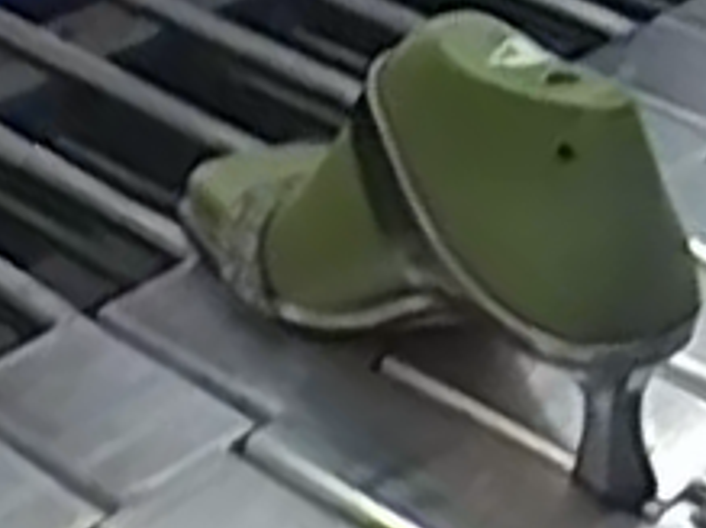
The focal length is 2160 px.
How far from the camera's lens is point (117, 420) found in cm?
73.4

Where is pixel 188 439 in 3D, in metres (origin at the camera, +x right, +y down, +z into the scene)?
(-0.054, 0.058, 0.723)

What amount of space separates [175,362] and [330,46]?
9.24 inches

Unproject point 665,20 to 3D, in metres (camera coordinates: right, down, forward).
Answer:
(0.143, -0.112, 0.983)

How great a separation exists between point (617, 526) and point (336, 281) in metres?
0.12

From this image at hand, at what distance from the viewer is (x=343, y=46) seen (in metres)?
0.94

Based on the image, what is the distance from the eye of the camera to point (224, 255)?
0.78 m

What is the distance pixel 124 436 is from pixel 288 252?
84 mm

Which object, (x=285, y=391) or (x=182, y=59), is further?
(x=182, y=59)

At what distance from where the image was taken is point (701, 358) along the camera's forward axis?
0.75 meters

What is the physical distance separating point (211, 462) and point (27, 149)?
0.765 ft

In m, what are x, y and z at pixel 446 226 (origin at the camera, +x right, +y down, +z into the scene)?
(0.029, -0.011, 0.666)

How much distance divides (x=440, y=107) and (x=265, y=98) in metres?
0.29

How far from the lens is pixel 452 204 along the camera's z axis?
2.147 feet

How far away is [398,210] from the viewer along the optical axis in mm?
697

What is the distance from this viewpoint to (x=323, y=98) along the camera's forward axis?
0.92 meters

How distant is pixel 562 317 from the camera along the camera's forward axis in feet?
2.11

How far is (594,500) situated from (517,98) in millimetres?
142

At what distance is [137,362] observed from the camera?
2.488ft
